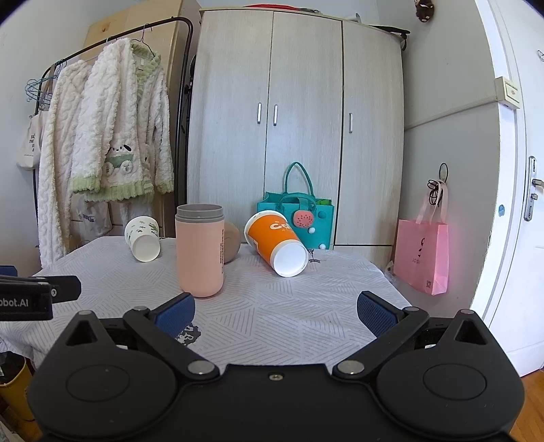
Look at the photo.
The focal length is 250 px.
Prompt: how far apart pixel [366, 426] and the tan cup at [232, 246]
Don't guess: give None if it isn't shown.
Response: About 0.397 m

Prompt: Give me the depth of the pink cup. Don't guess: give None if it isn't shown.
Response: About 0.286 m

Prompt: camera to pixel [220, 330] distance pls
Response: About 0.247 m

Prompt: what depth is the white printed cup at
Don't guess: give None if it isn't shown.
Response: About 0.389 m

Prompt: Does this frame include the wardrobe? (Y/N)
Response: Y

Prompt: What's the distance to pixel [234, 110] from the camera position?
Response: About 1.017 m

